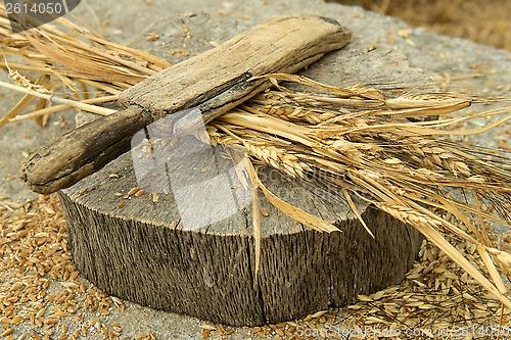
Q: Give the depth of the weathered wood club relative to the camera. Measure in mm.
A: Roughly 751 mm
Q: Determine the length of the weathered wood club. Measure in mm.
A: Roughly 340 mm
